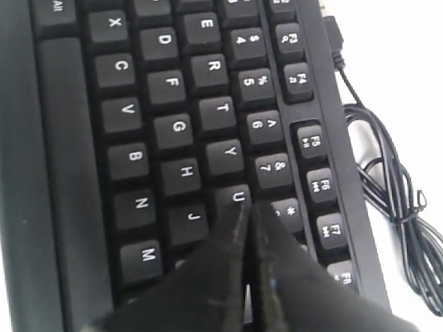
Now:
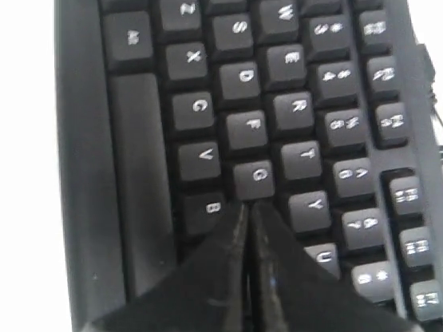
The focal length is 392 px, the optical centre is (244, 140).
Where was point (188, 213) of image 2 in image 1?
[112, 162]
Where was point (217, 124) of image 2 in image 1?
[139, 83]
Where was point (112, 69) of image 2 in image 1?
[39, 34]
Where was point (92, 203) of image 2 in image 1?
[20, 156]
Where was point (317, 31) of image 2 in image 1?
[230, 1]
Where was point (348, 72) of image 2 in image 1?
[257, 37]
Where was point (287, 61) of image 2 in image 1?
[203, 25]
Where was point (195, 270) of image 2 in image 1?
on the gripper
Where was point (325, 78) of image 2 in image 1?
[237, 41]
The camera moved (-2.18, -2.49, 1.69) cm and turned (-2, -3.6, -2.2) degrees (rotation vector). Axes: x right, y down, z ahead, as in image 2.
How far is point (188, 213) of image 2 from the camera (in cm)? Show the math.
In image 1: (112, 162)
Lens distortion: small
Without the rotation = (112, 162) rotated by (2, 3.6, 2.2) degrees = (139, 143)
Shift in y = 143 − 213 = -70 px
Pixels from centre = 143 − 140 = 3 px
Depth = (focal length × move down − pixels from centre × move ahead) / shift = (392 × (-2.49) − 3 × 1.69) / (-70) = (-976.08 − 5.07) / (-70) = -981.15 / (-70) = 14.0 cm
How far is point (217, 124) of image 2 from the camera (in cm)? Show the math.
In image 1: (139, 83)
Lens distortion: small
Without the rotation = (139, 83) rotated by (2, 3.6, 2.2) degrees = (167, 66)
Shift in y = 66 − 124 = -58 px
Pixels from centre = 66 − 140 = -74 px
Depth = (focal length × move down − pixels from centre × move ahead) / shift = (392 × (-2.49) − (-74) × 1.69) / (-58) = (-976.08 − (-125.06)) / (-58) = -851.02 / (-58) = 14.7 cm
